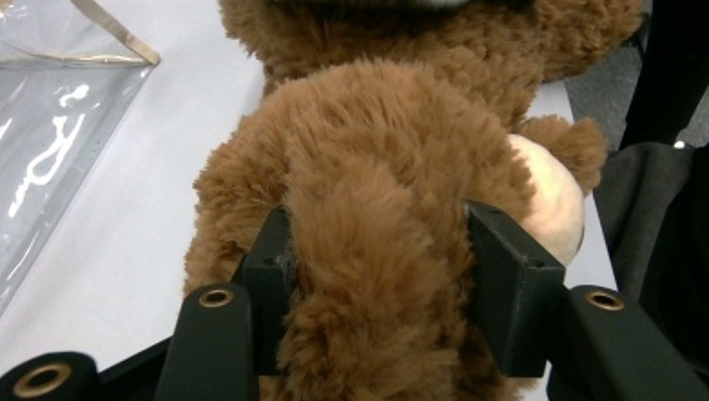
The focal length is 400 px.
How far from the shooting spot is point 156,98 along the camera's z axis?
28.9 cm

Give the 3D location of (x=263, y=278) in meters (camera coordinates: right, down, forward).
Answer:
(-0.016, 0.014, 0.069)

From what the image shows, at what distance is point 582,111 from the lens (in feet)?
3.519

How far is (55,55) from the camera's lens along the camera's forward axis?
1.080 feet

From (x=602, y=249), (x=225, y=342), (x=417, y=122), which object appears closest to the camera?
(x=225, y=342)

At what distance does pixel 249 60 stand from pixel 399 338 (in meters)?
0.279

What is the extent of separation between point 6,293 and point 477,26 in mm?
281

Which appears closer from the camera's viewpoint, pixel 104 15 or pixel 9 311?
pixel 9 311

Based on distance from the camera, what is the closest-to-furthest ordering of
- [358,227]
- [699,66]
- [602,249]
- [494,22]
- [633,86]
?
[358,227], [494,22], [602,249], [699,66], [633,86]

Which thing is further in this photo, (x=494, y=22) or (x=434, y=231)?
(x=494, y=22)

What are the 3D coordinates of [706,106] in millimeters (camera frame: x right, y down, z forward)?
(902, -242, 1016)

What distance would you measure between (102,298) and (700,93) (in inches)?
22.32

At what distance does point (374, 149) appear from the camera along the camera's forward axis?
9.1 cm

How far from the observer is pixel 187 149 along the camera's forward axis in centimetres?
25.9

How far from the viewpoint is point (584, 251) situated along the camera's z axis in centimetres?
19.6

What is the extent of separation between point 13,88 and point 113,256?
0.206m

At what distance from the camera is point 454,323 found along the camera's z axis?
0.263 ft

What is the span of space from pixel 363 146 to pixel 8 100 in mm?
356

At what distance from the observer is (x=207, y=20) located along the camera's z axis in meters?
0.335

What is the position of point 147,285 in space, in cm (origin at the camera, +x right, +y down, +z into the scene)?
(-11.1, 4.6, 20.9)

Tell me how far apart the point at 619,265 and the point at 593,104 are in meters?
0.967

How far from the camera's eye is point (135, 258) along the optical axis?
0.719ft

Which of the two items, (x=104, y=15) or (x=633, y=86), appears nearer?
(x=104, y=15)
